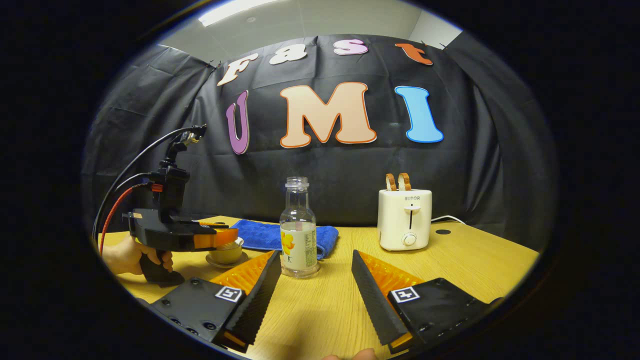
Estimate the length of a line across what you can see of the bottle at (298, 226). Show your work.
Actual size ≈ 5.9 cm
Edges: (280, 228), (316, 226)
Size in pixels = √((316 - 280)² + (228 - 226)²) = 36 px
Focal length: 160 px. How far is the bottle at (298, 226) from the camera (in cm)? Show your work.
Depth = focal length × actual size / size in pixels = 160 × 5.9 / 36 = 26.2 cm
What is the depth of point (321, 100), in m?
0.549
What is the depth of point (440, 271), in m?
0.198
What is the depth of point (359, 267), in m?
0.120
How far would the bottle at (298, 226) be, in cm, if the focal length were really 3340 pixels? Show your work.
Depth = focal length × actual size / size in pixels = 3340 × 5.9 / 36 = 547.4 cm
